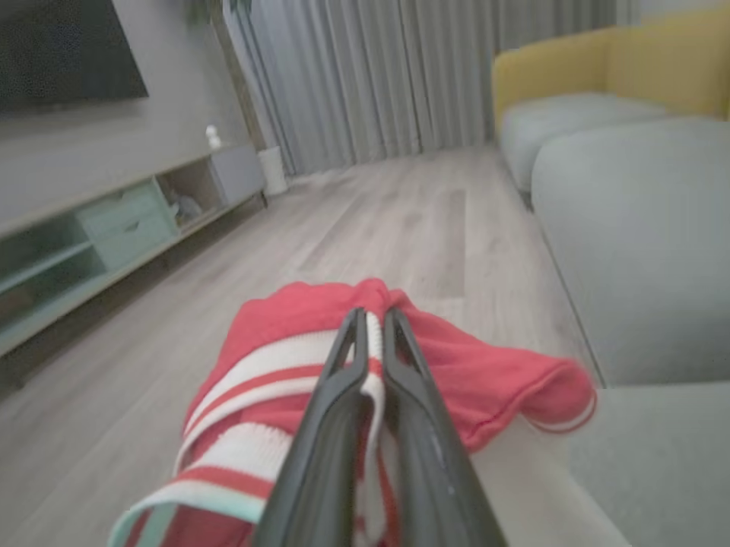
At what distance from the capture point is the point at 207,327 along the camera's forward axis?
1379 millimetres

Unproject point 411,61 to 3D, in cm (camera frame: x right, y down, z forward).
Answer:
(39.0, -178.8, 317.3)

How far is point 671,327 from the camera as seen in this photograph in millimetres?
456

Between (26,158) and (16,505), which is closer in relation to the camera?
(16,505)

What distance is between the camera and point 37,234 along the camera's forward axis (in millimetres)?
1628

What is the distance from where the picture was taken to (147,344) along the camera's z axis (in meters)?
1.36

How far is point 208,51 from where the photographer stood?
9.544 ft

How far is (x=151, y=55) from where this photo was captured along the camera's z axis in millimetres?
2381

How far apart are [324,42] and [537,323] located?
321.7cm

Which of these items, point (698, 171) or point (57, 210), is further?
point (57, 210)

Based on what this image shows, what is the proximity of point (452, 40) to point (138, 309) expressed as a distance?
3014mm

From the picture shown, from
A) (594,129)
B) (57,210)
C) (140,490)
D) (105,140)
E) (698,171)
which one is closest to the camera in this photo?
(698,171)

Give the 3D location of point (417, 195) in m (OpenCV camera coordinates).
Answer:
(0.317, -0.472, 2.269)

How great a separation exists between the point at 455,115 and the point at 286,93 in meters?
1.56

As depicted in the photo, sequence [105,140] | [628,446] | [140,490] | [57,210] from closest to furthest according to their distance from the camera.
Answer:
[628,446], [140,490], [57,210], [105,140]

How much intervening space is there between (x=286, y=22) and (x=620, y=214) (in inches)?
137.47

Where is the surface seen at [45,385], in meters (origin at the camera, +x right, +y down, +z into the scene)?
(-1.113, 0.390, 1.259)

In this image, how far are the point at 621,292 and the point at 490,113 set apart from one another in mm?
3082

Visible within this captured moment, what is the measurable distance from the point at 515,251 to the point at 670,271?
895 mm

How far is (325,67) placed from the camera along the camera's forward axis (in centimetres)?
333.7

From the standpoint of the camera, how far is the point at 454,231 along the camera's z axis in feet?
5.41

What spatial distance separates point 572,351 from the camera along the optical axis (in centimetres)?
85.3
